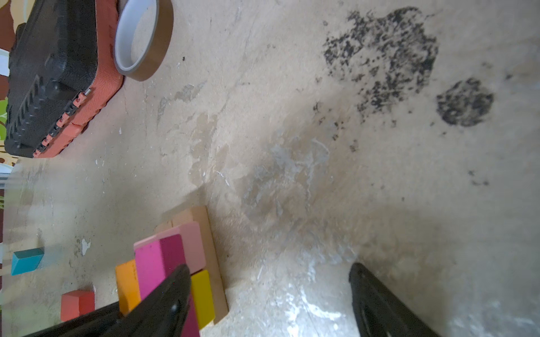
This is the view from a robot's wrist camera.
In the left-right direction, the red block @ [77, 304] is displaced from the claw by 0.229 metres to the left.
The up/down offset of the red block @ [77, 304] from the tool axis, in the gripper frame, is 0.154 metres down.
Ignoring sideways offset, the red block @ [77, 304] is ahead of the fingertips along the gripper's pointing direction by 0.075 metres.
